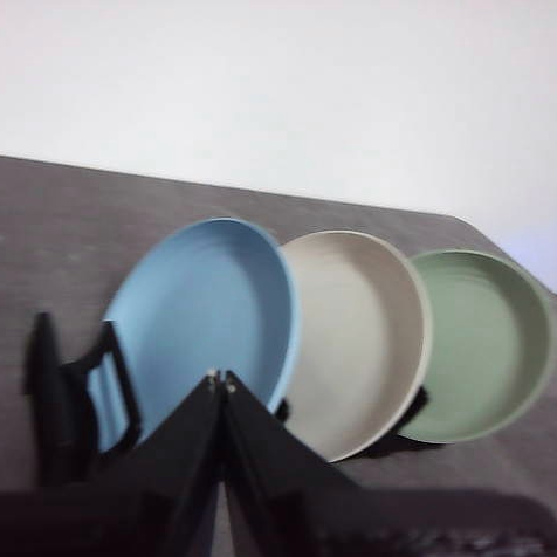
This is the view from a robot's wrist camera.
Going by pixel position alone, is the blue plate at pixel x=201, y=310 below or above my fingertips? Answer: above
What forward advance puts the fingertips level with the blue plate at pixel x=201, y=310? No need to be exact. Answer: roughly 28 centimetres
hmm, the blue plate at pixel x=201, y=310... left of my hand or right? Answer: left
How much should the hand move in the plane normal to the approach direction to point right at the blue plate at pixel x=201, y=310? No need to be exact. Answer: 1 centimetre left and 10 centimetres down
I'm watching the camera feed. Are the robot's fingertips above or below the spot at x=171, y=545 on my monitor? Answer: above
